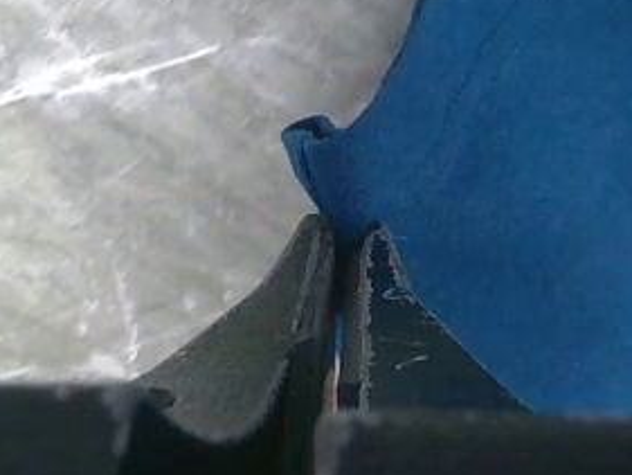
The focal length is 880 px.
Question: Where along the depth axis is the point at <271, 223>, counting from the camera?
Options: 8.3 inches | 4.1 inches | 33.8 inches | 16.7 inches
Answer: 8.3 inches

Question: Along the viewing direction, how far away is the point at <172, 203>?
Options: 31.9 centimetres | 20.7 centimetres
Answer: 20.7 centimetres

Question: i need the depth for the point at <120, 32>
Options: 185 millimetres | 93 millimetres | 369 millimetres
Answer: 185 millimetres

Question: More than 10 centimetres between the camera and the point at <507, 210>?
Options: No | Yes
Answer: Yes

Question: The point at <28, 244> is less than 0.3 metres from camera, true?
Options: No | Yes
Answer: Yes

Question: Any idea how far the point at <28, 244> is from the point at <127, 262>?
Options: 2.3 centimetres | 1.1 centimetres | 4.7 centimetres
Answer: 2.3 centimetres

